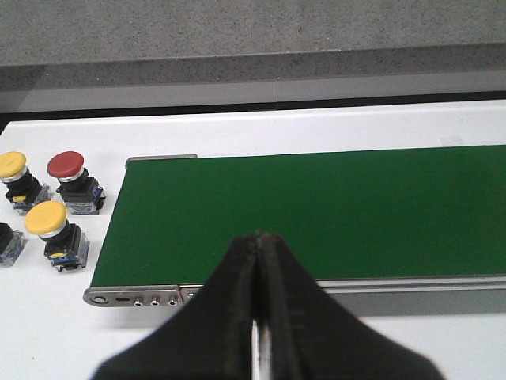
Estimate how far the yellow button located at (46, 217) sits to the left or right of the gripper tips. 19.1 cm to the left to line up with the yellow button located at (46, 217).
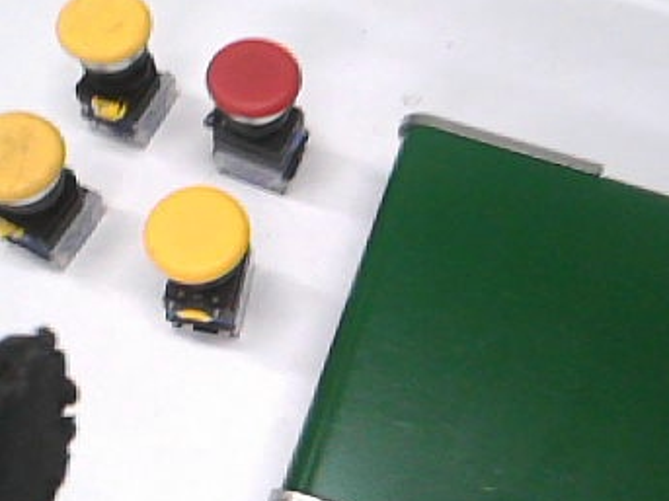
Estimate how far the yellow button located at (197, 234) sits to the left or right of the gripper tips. 6.0 cm to the left to line up with the yellow button located at (197, 234).
